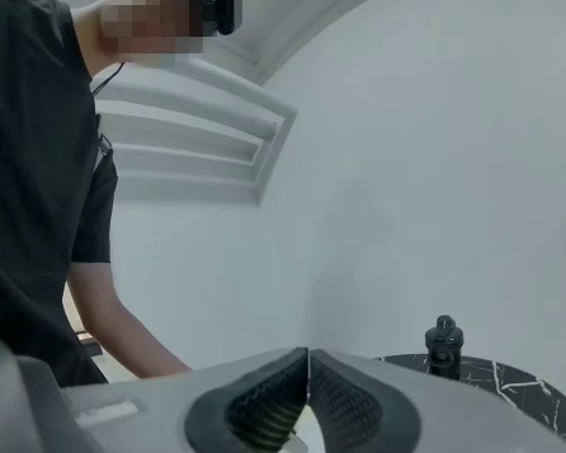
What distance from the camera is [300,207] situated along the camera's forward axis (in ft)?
3.714

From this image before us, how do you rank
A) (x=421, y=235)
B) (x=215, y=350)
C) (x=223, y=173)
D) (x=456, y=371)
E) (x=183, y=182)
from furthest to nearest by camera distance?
(x=223, y=173) > (x=183, y=182) > (x=215, y=350) > (x=421, y=235) > (x=456, y=371)

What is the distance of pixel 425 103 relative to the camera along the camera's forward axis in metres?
0.624

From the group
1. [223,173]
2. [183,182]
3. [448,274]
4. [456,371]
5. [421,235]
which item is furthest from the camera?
[223,173]

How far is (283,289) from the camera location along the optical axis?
120.4 centimetres

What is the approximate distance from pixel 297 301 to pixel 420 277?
715mm

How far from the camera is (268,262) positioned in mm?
1343

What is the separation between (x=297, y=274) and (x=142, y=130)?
1294 millimetres

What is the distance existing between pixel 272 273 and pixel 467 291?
1110mm

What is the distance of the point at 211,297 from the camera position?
1.057 m

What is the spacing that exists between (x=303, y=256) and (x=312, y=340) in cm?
50.5

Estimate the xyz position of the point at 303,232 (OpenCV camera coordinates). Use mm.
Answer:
(120, 35, 1101)

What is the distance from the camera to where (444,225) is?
0.573 meters

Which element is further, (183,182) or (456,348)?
(183,182)

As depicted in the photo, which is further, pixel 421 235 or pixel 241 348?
pixel 241 348

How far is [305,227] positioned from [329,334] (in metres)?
0.615

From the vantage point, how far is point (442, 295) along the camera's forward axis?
21.50 inches

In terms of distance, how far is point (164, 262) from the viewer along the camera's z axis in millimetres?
961

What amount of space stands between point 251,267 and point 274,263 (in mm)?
160

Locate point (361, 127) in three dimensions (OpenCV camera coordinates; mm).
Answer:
(364, -490, 855)

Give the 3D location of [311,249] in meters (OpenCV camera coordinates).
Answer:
(0.158, 0.125, 1.048)

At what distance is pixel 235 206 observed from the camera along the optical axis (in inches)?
53.59

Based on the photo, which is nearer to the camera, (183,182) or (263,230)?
(183,182)
